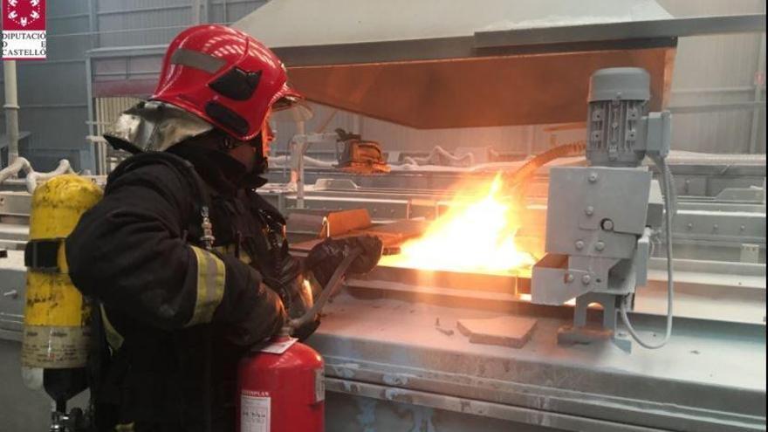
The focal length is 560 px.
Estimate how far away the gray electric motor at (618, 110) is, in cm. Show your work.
Edge pixels: (620, 67), (617, 167)
Physical span ≈ 25.4 cm
Span in the image = √((620 - 617)² + (167 - 67)²) = 100 px
Depth = focal length · physical span / span in the image = 560 · 25.4 / 100 = 142.2 cm
